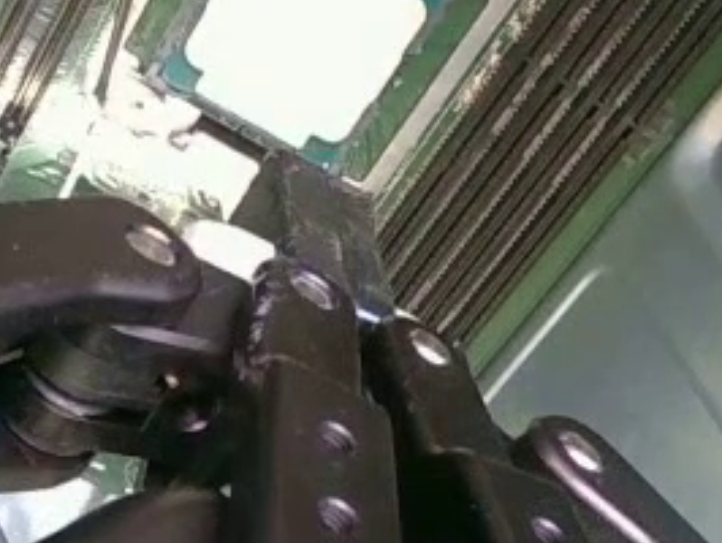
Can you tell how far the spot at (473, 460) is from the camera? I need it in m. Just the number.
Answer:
0.104
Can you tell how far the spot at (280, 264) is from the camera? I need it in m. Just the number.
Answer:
0.125
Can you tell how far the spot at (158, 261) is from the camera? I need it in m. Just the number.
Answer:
0.109
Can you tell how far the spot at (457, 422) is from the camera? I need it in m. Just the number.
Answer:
0.117
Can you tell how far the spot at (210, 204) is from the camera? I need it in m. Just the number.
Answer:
0.256
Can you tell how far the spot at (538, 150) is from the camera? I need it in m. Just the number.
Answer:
0.265
